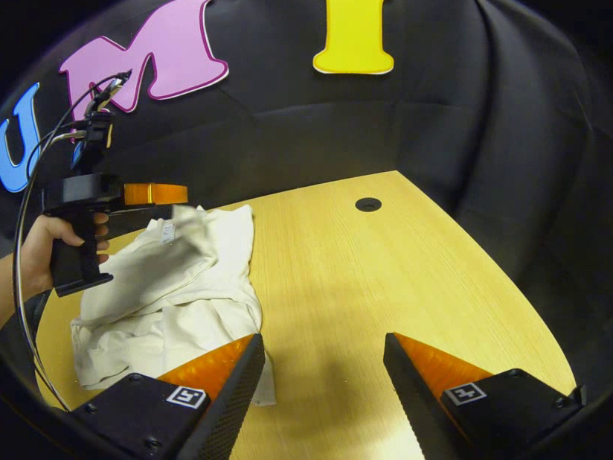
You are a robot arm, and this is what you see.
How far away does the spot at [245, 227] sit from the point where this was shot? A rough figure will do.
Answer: Looks like 47 cm.
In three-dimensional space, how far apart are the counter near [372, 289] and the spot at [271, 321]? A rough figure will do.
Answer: I'd say 15 cm.
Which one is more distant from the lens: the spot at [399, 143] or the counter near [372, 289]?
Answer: The spot at [399, 143] is deeper.
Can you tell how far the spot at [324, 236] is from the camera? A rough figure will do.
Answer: That's 42 cm.
